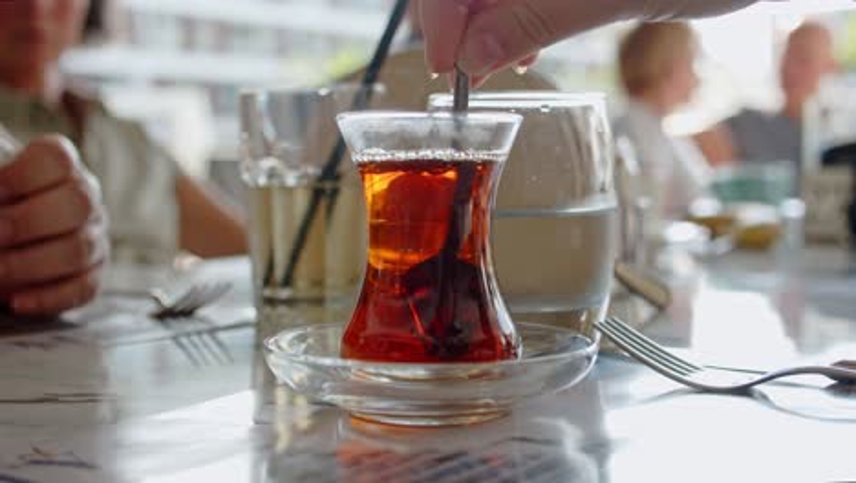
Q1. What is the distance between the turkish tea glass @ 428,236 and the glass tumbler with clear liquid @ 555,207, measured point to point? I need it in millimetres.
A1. 110 mm.

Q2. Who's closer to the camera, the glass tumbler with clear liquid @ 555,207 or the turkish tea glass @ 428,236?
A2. The turkish tea glass.

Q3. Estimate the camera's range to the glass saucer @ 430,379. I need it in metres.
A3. 0.530 m.

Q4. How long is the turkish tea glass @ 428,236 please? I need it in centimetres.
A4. 8.5 cm.

